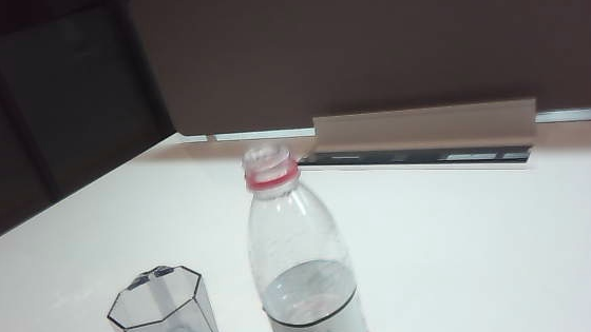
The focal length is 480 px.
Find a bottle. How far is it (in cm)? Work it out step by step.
Position in the image: (304, 279)
Edge pixels: (266, 312), (355, 287)
Apparent size = √((355 - 266)² + (312 - 287)²) = 92 px
Physical size ≈ 5.7 cm
Distance from the camera = focal length × physical size / apparent size = 480 × 5.7 / 92 = 29.7 cm
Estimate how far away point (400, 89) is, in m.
0.767
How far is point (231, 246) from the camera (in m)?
0.647
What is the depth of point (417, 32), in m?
0.708
